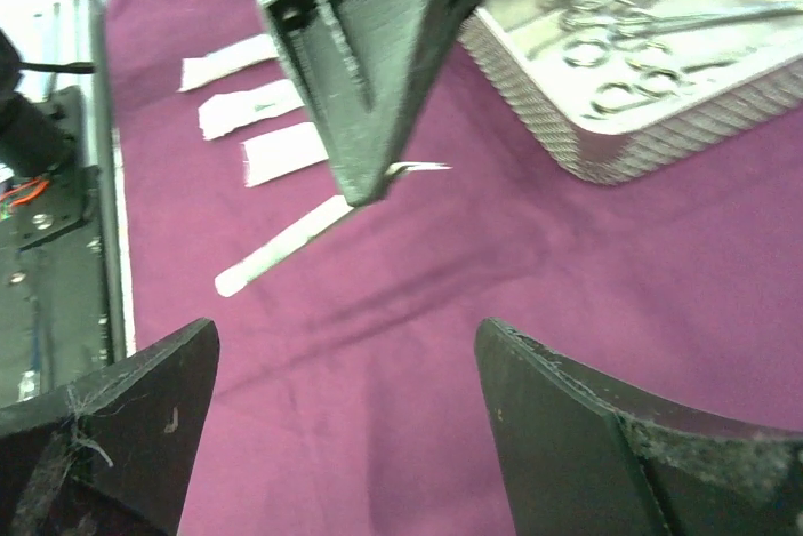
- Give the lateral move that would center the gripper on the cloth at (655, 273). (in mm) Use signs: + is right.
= 178
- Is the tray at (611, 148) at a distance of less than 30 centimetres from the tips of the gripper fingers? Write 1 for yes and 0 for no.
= 1
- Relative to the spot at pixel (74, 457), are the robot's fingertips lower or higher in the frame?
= higher
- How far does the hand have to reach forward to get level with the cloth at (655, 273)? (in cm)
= 9.8
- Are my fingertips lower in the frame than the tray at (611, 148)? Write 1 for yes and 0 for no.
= 1
